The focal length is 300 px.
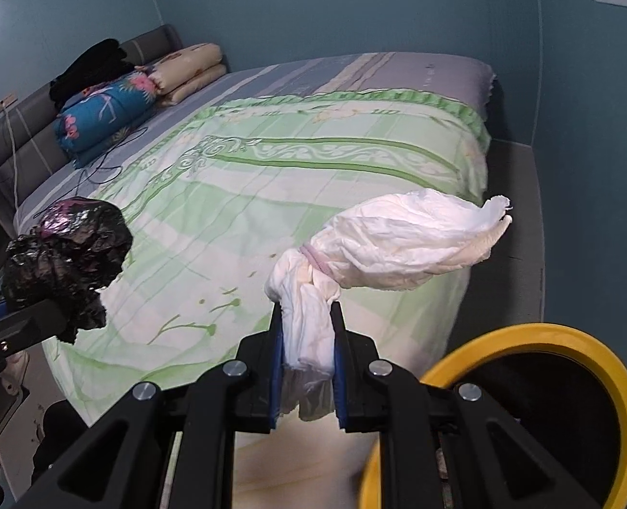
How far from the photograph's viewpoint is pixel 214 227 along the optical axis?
18.85 inches

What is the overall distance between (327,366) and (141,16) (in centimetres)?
285.3

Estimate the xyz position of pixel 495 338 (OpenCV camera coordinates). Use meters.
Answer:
(0.156, 0.074, 0.213)

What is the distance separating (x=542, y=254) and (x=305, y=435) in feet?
3.348

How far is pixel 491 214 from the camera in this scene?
0.096 meters

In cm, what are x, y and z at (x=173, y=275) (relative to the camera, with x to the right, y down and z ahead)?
(-21.0, 3.4, 41.1)

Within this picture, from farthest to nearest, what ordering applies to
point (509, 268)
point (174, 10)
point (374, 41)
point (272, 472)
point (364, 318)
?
point (174, 10), point (374, 41), point (509, 268), point (364, 318), point (272, 472)

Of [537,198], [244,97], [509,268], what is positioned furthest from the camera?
[244,97]

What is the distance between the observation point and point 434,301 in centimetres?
31.8

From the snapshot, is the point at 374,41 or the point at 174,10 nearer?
the point at 374,41

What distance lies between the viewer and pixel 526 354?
20.9 centimetres

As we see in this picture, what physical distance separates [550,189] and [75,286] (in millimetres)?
1288

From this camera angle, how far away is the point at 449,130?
51.2 cm

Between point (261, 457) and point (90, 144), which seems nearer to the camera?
point (261, 457)

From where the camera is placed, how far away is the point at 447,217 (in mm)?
107

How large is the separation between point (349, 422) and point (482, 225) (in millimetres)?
80

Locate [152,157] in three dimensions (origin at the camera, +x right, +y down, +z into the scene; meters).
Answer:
(-0.522, -0.309, 0.821)

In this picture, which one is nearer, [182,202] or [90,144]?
[182,202]

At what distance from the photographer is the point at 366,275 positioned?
0.113 metres

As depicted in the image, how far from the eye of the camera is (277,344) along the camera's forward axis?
92 millimetres

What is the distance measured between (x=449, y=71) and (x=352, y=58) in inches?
24.01

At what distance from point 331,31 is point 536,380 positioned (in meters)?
1.812

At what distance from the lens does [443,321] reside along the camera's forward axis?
32.4 centimetres
